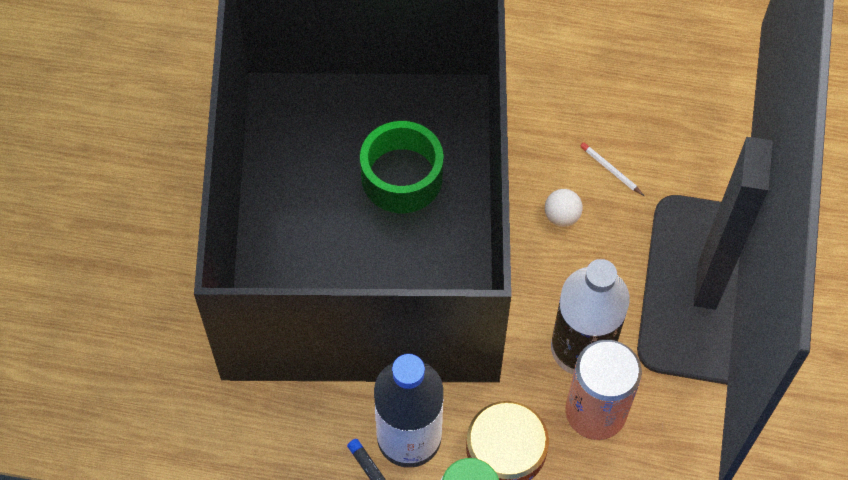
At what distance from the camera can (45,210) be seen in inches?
66.26

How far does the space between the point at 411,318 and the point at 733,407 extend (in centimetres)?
31.8

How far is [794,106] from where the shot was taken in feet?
4.318

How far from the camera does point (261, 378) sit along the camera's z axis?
5.194ft

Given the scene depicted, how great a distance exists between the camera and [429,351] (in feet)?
4.968

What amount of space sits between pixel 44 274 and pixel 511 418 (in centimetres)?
54.6

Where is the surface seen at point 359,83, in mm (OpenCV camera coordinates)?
(-77, -187, 1760)

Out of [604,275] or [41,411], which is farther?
[41,411]

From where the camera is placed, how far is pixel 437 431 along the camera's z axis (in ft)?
4.900

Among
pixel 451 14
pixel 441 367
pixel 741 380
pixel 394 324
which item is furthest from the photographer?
pixel 451 14

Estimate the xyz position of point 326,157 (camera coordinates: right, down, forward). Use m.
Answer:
(-0.113, -0.096, 1.713)

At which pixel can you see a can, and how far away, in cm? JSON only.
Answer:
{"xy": [602, 389], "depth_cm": 145.7}

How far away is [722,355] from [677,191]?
210 mm

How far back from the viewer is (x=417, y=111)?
174.3 centimetres

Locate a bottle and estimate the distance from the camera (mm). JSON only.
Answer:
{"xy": [408, 411], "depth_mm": 1419}

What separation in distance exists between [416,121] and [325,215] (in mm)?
162

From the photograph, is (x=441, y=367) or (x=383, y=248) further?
(x=383, y=248)

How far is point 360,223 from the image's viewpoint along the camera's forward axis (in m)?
1.674

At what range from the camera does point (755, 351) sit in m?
1.309
